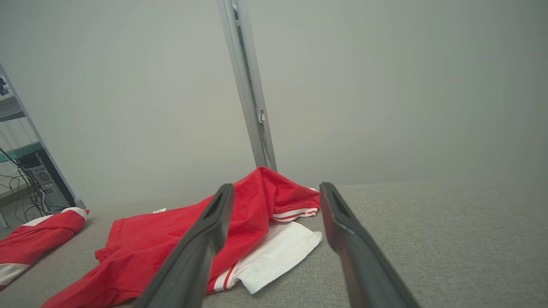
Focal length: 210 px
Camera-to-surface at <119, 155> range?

~0.830 m

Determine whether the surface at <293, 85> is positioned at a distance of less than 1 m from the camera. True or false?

true

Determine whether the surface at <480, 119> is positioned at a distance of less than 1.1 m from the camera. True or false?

true

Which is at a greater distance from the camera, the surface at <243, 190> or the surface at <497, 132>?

the surface at <497, 132>

